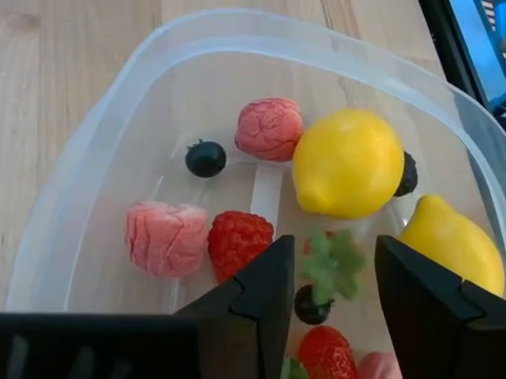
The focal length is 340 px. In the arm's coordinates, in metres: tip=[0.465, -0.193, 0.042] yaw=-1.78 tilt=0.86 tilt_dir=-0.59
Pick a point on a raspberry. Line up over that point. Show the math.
Raspberry: pixel (239, 242)
Going straight down, the gripper lands at: (267, 286)
Error right in the picture ≈ -0.026 m
Error up in the picture ≈ 0.006 m
Picture right, in the arm's axes = (cos(yaw), sin(yaw)) = (cos(-1.78), sin(-1.78)) = (-0.208, -0.978)
Picture up, in the arm's axes = (-sin(yaw), cos(yaw)) = (0.978, -0.208)
Move = error right * picture right + error up * picture up = -0.026 * (-0.208, -0.978) + 0.006 * (0.978, -0.208) = (0.011, 0.024) m
Goal = tip + move = (0.465, -0.193) + (0.011, 0.024) = (0.476, -0.169) m
Distance to move = sqrt(0.011^2 + 0.024^2) = 0.026 m
Lined up already (within 0.02 m)? 0.026 >= 0.02, so no
